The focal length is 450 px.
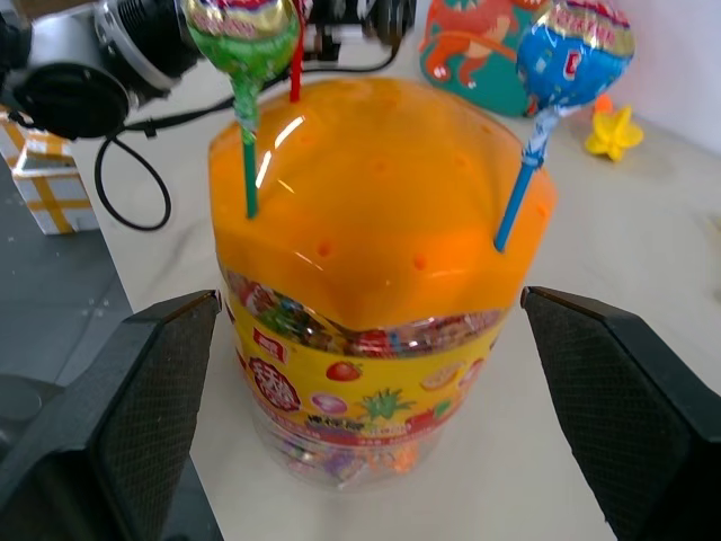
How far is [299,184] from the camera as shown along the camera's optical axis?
0.14m

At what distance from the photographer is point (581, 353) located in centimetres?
7.9

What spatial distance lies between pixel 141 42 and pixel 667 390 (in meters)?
0.32

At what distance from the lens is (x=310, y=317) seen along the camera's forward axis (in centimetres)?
14.5

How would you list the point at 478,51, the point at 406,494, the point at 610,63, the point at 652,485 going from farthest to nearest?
the point at 478,51, the point at 406,494, the point at 610,63, the point at 652,485

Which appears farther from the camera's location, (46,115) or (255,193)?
(46,115)

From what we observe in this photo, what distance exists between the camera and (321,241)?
0.13 meters

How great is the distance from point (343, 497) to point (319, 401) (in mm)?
125

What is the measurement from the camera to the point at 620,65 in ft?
0.34

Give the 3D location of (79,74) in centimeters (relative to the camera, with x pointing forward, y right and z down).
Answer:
(26.8, -16.4, -11.6)

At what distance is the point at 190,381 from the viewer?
8.5 cm

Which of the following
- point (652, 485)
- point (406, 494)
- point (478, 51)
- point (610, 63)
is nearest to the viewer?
point (652, 485)

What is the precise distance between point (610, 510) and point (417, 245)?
0.254 feet

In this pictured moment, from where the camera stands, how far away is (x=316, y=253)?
0.13 meters

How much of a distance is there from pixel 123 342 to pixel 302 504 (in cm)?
23.7

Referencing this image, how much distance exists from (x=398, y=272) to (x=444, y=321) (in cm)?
2.7

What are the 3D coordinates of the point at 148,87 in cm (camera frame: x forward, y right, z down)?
(30.1, -13.8, -12.2)

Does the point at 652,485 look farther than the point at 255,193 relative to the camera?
No

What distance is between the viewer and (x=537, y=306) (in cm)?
10.0

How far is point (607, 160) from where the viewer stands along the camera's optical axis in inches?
23.30

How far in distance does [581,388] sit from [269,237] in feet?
0.32

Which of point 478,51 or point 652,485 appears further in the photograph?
point 478,51

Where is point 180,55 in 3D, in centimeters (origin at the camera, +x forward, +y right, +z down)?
(29.2, -11.2, -13.9)
